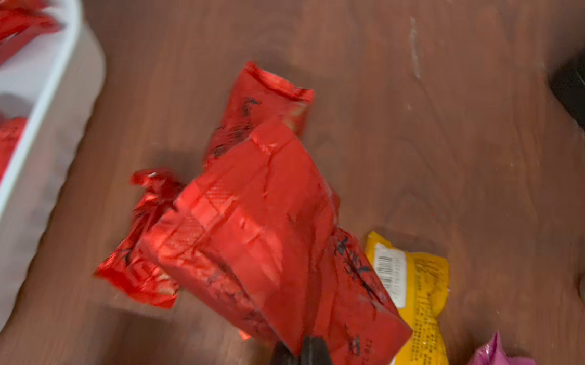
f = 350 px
In this image, is the spot at 246,243 over 0.03 metres away from the camera? Answer: yes
In this image, is the spot at 191,39 over 0.1 metres away from the camera? Answer: yes
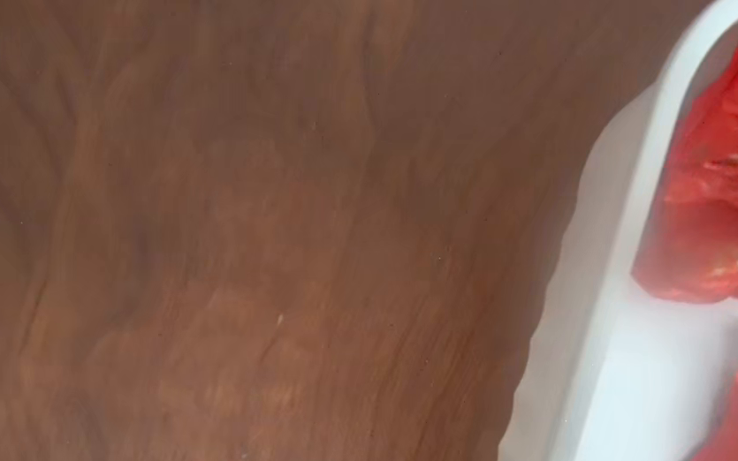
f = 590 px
In this image, is the spot at 550,280 over 0.09 metres away from the camera? Answer: yes
In this image, is the spot at 732,255 over 0.3 metres away from the camera? Answer: no
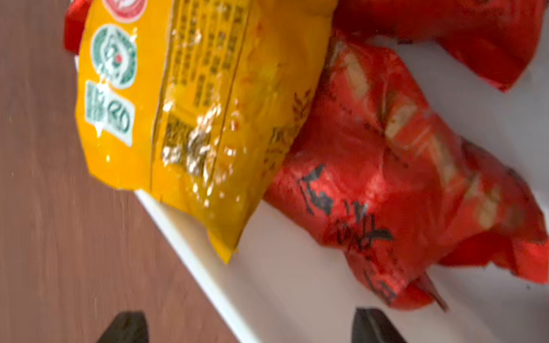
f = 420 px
In this image, is the spot at 372,312 over 0.22 metres away from the camera? Answer: no
In this image, is the spot at 181,143 over 0.075 metres away from the camera? Answer: yes
